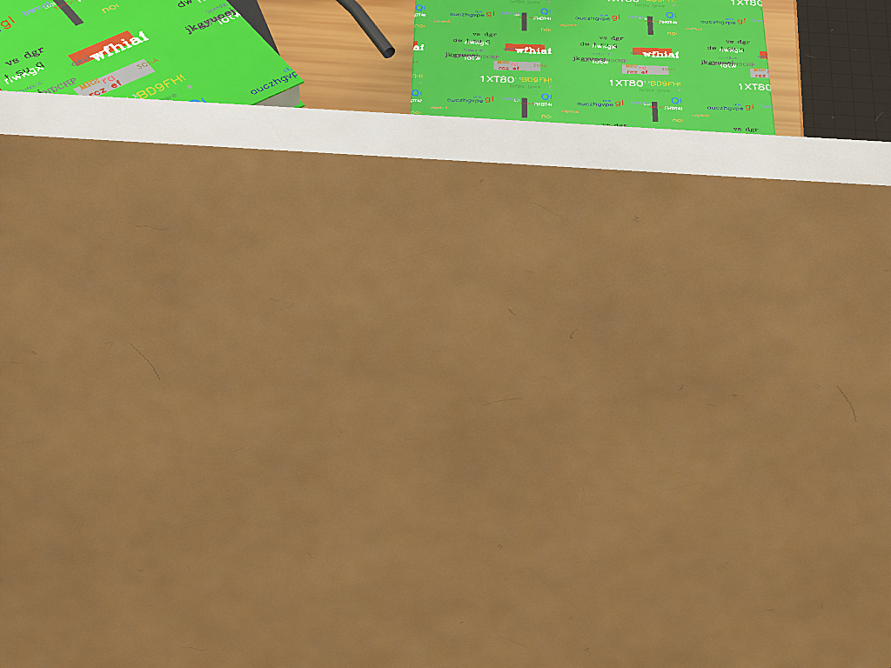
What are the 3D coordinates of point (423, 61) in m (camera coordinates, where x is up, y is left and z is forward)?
(0.138, 0.011, 1.205)

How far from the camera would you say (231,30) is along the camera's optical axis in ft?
3.871

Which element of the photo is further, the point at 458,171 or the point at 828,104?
the point at 828,104

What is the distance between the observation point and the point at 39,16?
1184 millimetres

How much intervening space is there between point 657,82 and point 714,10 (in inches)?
2.57

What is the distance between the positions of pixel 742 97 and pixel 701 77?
0.024 m

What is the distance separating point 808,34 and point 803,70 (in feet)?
0.209

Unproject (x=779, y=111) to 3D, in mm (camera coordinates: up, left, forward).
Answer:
(118, -178, 1265)

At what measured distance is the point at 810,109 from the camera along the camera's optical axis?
8.682 feet

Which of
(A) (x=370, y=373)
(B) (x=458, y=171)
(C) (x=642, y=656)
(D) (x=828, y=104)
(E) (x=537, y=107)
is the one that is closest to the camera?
(B) (x=458, y=171)

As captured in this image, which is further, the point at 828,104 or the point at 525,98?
the point at 828,104

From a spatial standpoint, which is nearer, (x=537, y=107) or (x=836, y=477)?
(x=836, y=477)

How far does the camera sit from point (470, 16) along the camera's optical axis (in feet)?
4.031

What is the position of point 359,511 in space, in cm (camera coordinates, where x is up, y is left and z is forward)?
(-6.7, 3.2, 89.1)

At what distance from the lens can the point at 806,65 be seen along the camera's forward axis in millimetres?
2694

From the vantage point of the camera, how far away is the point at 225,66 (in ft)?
3.813

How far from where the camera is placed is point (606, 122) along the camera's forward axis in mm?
1178

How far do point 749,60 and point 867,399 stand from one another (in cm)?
41.8

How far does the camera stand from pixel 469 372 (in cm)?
82.8

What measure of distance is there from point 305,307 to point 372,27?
0.393m

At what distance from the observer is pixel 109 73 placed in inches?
45.56

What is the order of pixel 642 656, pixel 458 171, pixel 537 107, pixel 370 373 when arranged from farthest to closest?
pixel 537 107 → pixel 642 656 → pixel 370 373 → pixel 458 171

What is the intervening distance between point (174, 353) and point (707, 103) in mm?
441
